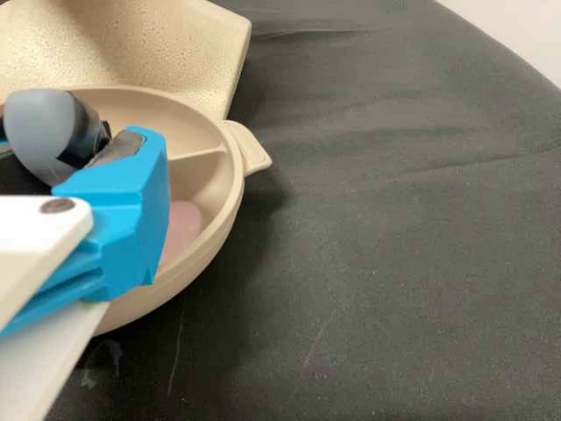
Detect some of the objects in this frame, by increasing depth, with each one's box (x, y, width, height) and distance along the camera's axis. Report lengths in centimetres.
beige divided bowl: [70, 86, 201, 248], 21.4 cm
pink object: [160, 201, 42, 65], 21.6 cm
beige speckled container: [0, 0, 252, 118], 26.4 cm

